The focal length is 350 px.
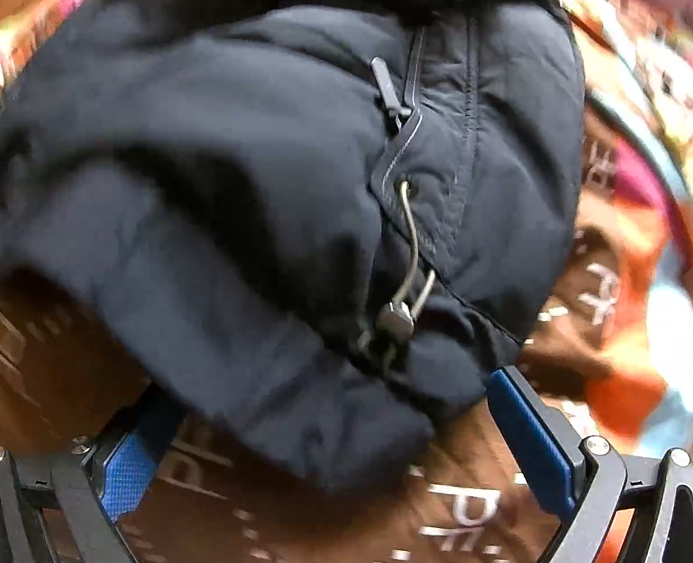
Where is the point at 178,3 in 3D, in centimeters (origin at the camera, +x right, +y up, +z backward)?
(-13.9, 23.2, -20.5)

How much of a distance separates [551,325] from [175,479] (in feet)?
0.591

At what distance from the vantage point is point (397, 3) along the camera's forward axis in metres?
0.186

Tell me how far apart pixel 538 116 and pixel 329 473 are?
19.5 centimetres

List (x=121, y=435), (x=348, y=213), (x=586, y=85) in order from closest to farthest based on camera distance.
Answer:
(x=121, y=435), (x=348, y=213), (x=586, y=85)

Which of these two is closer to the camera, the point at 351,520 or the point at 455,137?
the point at 351,520

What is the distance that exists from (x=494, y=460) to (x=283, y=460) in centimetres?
8.8

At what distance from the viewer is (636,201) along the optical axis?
178 millimetres

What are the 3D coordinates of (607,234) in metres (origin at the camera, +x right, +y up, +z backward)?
(0.145, 0.024, -0.158)

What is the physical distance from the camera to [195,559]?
10.8 centimetres

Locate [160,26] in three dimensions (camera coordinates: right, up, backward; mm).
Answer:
(-144, 198, -197)

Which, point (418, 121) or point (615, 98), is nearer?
point (418, 121)

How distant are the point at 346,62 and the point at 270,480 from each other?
188 millimetres

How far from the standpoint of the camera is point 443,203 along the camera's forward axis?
0.133 metres

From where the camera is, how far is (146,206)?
0.100 m

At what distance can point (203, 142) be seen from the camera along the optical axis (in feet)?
0.328

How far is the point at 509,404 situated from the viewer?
9.7 cm

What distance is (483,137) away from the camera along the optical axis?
15.2 centimetres

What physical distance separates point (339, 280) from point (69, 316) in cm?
12.5

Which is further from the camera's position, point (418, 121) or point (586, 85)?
point (586, 85)

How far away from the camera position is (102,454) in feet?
0.206

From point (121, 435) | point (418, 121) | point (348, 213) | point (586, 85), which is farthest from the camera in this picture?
point (586, 85)

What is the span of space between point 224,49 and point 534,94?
0.554ft
